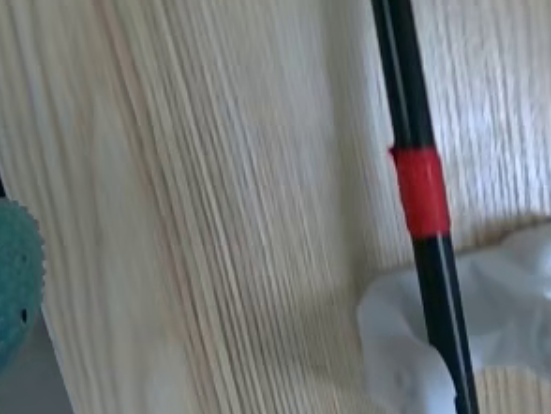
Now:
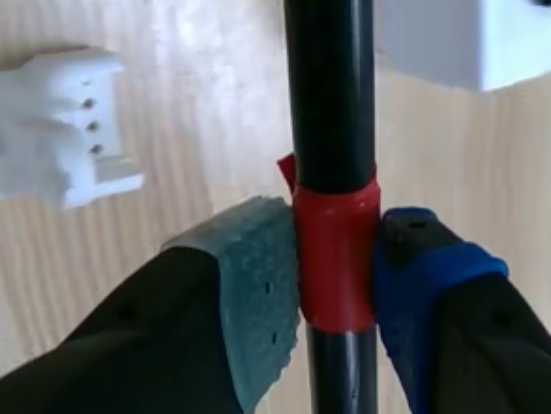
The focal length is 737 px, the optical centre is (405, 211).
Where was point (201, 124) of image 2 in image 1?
out of view
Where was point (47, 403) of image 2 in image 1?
on the gripper
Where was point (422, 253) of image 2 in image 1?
on the gripper
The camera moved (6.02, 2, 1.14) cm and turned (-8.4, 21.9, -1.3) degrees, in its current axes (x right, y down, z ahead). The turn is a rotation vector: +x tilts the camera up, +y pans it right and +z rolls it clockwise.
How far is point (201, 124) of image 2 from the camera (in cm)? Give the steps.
Match in image 1: out of view, so can't triangulate
Depth ≈ 28.7 cm
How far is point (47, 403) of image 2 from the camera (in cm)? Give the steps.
Match in image 1: it moves with the camera, so can't triangulate
Depth ≈ 6.8 cm
